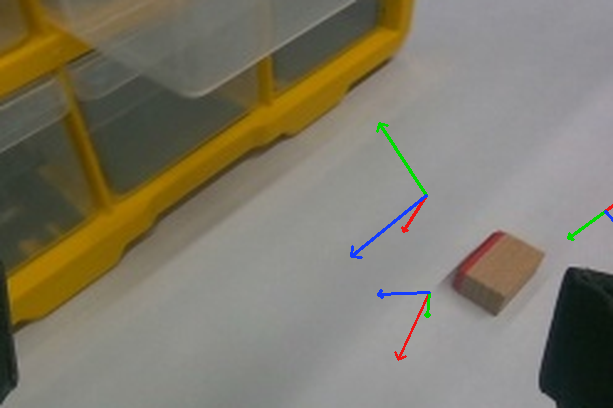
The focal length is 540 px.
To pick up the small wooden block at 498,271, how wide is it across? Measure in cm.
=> 2.6 cm
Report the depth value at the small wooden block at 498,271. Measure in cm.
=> 24.4 cm
